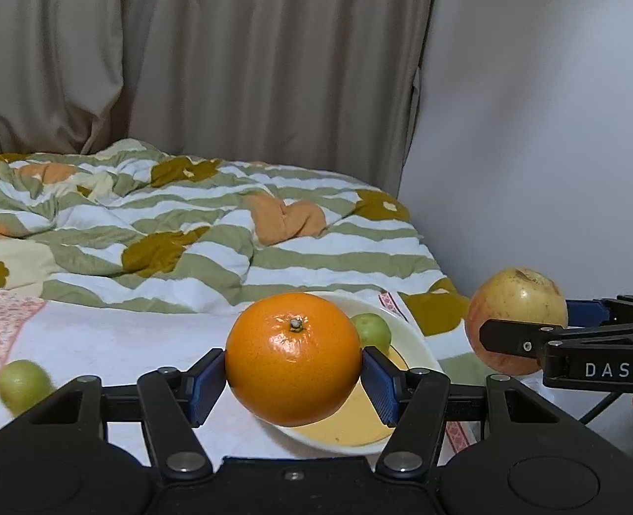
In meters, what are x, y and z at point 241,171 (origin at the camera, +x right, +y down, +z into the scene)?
(-0.244, -0.283, 1.170)

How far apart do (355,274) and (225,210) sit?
1.266ft

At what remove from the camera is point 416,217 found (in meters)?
1.329

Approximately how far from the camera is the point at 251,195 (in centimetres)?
101.9

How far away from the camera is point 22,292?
0.571 m

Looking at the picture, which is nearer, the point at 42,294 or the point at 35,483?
the point at 35,483

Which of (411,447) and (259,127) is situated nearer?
(411,447)

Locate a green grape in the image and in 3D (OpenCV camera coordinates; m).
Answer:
(372, 330), at (0.056, 0.073, 0.362)

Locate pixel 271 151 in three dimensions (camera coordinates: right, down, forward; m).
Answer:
(-0.177, -0.425, 1.429)

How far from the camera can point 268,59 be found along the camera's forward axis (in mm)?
1194

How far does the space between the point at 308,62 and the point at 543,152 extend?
89.2 centimetres

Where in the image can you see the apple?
(516, 303)

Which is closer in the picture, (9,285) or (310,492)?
(310,492)

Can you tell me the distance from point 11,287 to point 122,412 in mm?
742

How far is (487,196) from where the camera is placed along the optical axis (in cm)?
95.4

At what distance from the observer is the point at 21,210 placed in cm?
74.6

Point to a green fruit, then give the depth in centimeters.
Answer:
(23, 385), 22.0 centimeters

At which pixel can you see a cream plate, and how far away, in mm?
(413, 348), 386 mm

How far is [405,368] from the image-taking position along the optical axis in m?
0.373

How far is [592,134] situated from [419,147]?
753 mm

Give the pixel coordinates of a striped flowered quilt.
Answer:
[196, 234]

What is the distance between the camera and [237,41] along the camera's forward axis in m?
1.151
